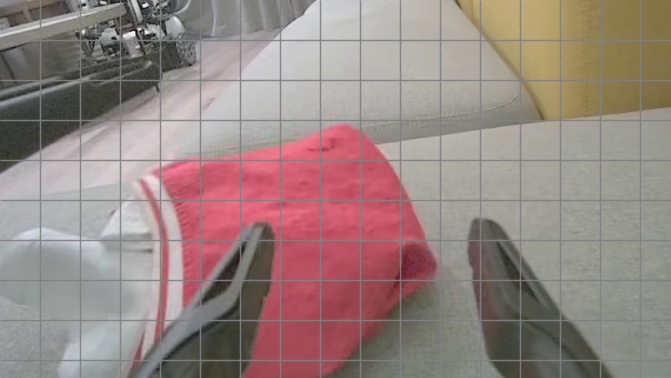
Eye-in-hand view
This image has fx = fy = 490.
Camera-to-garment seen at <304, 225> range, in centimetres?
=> 24.2 cm.
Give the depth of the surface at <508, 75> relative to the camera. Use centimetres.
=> 73.7 cm.
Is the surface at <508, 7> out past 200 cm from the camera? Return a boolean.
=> False
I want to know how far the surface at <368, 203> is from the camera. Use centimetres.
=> 26.0 cm.
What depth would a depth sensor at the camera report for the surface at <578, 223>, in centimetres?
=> 30.4 cm.
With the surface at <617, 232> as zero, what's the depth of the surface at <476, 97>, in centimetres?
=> 38.2 cm.
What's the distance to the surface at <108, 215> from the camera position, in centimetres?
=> 47.1 cm.
